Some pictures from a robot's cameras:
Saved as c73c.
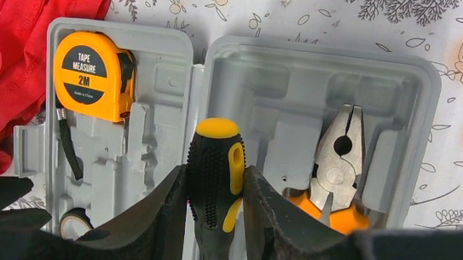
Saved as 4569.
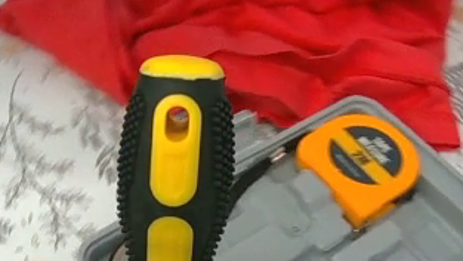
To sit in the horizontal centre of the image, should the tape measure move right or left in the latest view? left
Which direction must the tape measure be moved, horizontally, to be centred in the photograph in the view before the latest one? right
